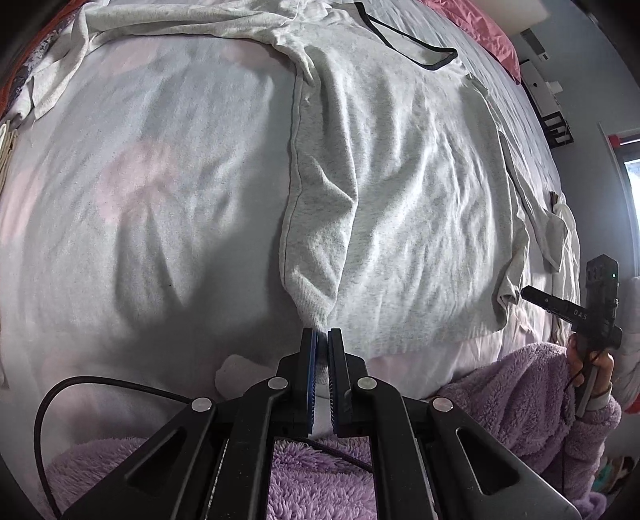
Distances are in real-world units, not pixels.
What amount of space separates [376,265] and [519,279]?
0.24 m

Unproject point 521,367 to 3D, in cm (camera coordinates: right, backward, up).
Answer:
(25.0, -21.2, -12.0)

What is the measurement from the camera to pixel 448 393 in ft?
0.75

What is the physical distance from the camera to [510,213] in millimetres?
285

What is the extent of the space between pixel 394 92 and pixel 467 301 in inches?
10.50

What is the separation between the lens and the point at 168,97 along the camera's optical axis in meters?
0.14

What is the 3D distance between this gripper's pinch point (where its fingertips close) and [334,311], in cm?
5.7

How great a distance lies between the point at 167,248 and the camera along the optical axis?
0.14 m

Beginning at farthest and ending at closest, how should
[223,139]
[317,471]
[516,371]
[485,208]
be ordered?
1. [485,208]
2. [516,371]
3. [223,139]
4. [317,471]

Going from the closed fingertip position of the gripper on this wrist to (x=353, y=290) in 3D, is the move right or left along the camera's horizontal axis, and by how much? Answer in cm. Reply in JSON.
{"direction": "right", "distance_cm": 2.6}

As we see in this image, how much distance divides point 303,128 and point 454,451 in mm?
222

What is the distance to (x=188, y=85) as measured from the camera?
0.15m

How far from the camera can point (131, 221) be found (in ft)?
0.43

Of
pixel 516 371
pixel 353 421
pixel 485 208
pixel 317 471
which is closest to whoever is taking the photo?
pixel 353 421

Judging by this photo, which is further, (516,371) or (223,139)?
(516,371)

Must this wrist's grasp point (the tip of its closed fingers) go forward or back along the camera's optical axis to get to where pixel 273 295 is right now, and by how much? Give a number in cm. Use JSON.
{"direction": "forward", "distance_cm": 3.8}

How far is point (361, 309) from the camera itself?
0.20m

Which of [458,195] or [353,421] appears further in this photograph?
[458,195]

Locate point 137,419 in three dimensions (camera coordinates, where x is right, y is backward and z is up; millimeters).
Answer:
(-138, -121, -112)

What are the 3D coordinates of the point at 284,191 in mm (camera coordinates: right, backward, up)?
(-27, -175, 59)

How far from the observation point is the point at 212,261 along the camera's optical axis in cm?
15.4

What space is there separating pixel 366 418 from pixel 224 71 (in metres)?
0.27

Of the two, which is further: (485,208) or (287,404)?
(485,208)

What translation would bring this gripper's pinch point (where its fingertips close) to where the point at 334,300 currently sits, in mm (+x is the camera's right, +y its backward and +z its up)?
(10, -30, 15)

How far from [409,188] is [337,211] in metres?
0.09

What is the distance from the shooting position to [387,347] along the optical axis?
0.677 ft

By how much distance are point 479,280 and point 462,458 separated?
0.28 metres
